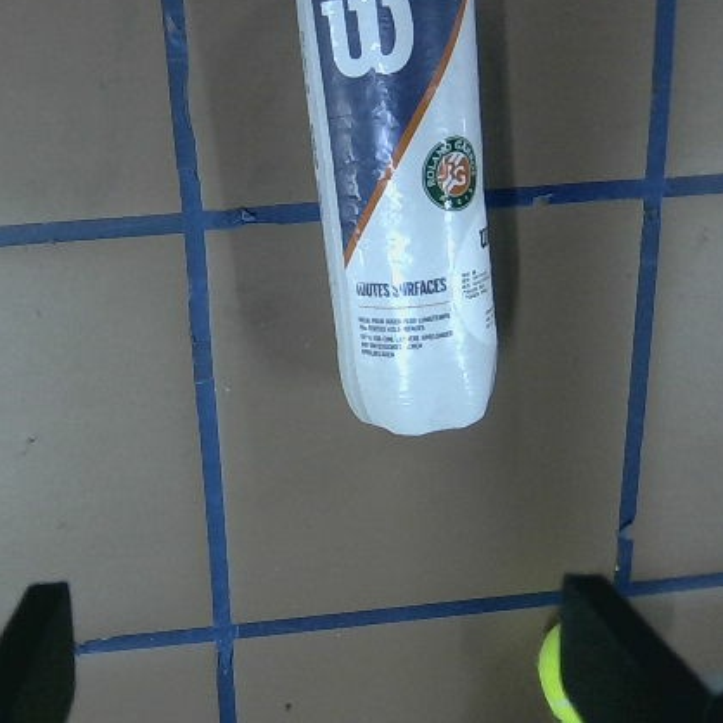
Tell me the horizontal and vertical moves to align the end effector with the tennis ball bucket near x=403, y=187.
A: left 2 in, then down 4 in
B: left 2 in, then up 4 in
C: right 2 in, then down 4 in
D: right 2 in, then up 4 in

D

